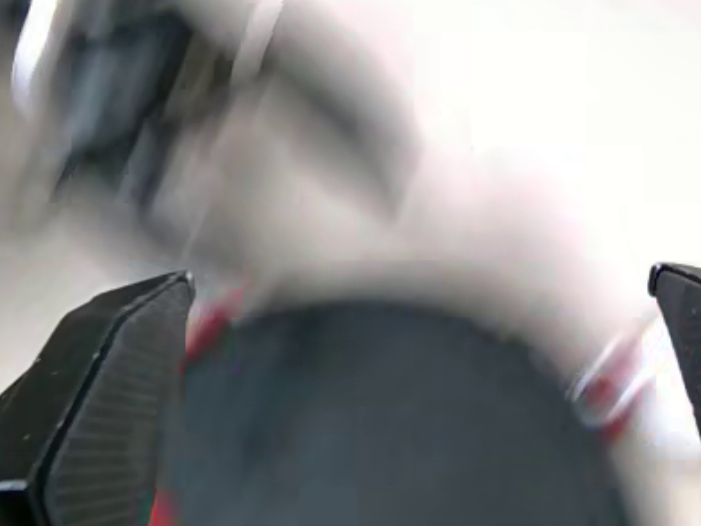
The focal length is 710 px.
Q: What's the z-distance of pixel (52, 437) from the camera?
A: Relative to the camera, pixel (52, 437) sits at a depth of 0.06 m.
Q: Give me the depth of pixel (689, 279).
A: From the lens, pixel (689, 279) is about 0.10 m away.
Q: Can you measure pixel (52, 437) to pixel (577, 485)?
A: A string stretched from pixel (52, 437) to pixel (577, 485) would measure 0.23 m.
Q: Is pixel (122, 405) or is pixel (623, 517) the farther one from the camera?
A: Between pixel (122, 405) and pixel (623, 517), the object deeper in the scene is pixel (623, 517).
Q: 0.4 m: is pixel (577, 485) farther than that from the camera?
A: nope
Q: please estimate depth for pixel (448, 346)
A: Relative to the camera, pixel (448, 346) sits at a depth of 0.29 m.
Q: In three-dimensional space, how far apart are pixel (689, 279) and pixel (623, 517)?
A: In the real scene, pixel (689, 279) and pixel (623, 517) are separated by 0.18 m, point to point.
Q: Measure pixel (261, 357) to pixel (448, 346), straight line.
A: Pixel (261, 357) and pixel (448, 346) are 0.08 m apart.
